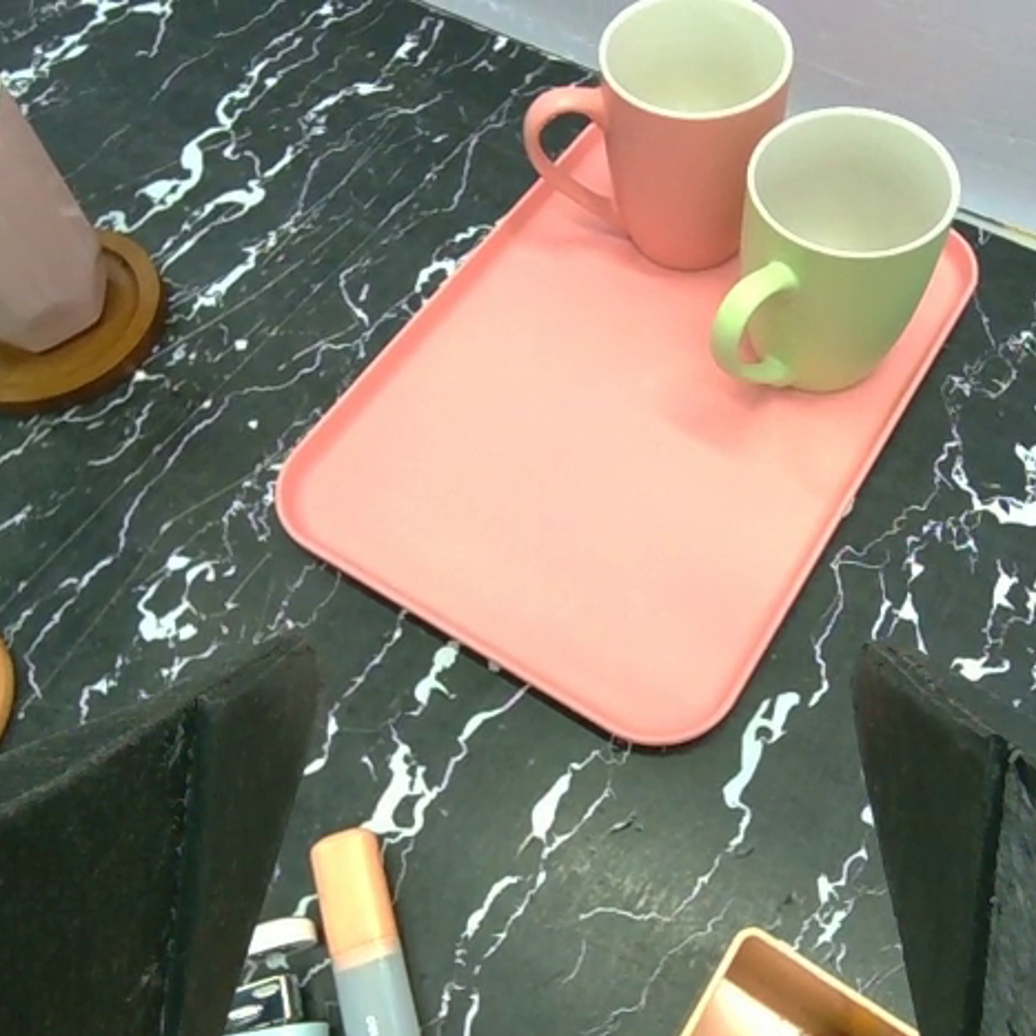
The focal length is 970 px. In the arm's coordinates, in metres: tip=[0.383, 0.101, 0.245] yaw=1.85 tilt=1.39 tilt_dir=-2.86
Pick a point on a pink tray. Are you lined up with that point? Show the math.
Pink tray: pixel (571, 493)
Going straight down, the gripper lands at: (618, 901)
Gap right in the image ≈ -0.019 m
Gap up in the image ≈ 0.170 m
Image right, in the arm's axes = (cos(yaw), sin(yaw)) = (cos(1.85), sin(1.85)) = (-0.276, 0.961)
Image up, in the arm's axes = (-sin(yaw), cos(yaw)) = (-0.961, -0.276)
Move = gap right * image right + gap up * image up = -0.019 * (-0.276, 0.961) + 0.170 * (-0.961, -0.276) = (-0.158, -0.065) m
Goal = tip + move = (0.383, 0.101) + (-0.158, -0.065) = (0.225, 0.036) m
Length of the move = sqrt((-0.158)^2 + (-0.065)^2) = 0.171 m
Lined up (within 0.02 m)? 0.171 >= 0.02, so no
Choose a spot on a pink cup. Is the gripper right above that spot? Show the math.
Pink cup: pixel (3, 242)
Going straight down, the gripper lands at: (618, 901)
Gap right in the image ≈ -0.250 m
Gap up in the image ≈ 0.245 m
Image right, in the arm's axes = (cos(yaw), sin(yaw)) = (cos(1.85), sin(1.85)) = (-0.276, 0.961)
Image up, in the arm's axes = (-sin(yaw), cos(yaw)) = (-0.961, -0.276)
Move = gap right * image right + gap up * image up = -0.250 * (-0.276, 0.961) + 0.245 * (-0.961, -0.276) = (-0.166, -0.308) m
Goal = tip + move = (0.383, 0.101) + (-0.166, -0.308) = (0.217, -0.207) m
Length of the move = sqrt((-0.166)^2 + (-0.308)^2) = 0.350 m
Lined up (within 0.02 m)? 0.350 >= 0.02, so no
